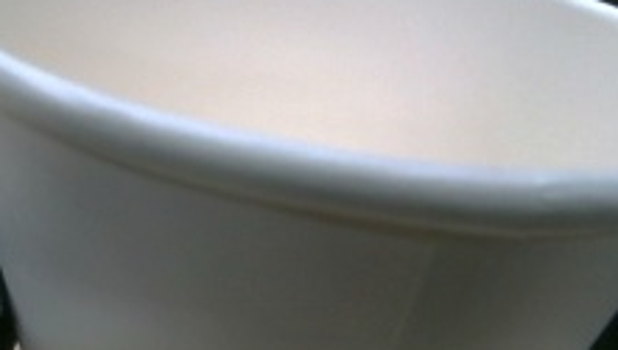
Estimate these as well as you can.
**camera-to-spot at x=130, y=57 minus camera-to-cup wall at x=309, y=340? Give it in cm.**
About 3.9 cm

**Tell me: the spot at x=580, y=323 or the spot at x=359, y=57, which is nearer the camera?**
The spot at x=580, y=323

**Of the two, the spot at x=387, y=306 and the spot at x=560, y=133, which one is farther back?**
The spot at x=560, y=133

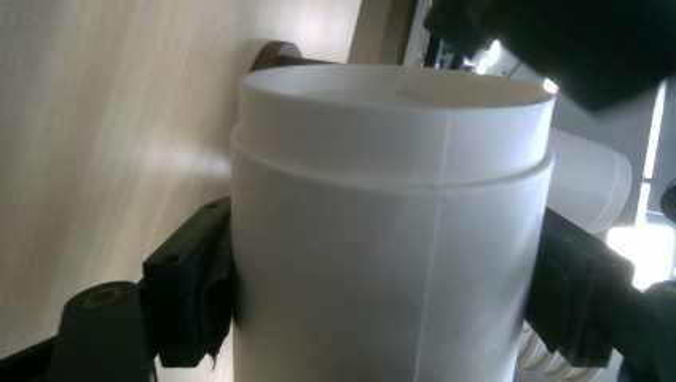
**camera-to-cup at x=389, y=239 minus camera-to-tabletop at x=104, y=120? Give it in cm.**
About -7.8 cm

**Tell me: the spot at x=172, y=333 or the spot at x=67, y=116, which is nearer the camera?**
The spot at x=172, y=333

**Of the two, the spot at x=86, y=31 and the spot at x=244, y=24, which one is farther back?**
The spot at x=244, y=24

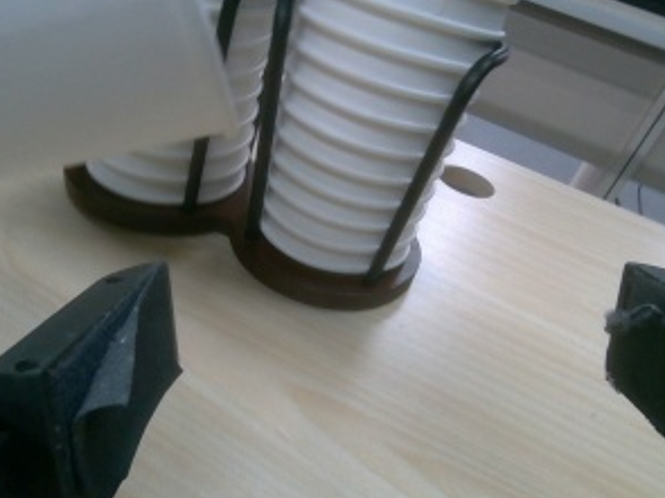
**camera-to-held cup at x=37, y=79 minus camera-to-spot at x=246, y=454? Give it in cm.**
About -6.9 cm

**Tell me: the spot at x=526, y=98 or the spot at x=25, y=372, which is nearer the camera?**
The spot at x=25, y=372

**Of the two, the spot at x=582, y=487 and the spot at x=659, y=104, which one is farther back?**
The spot at x=659, y=104

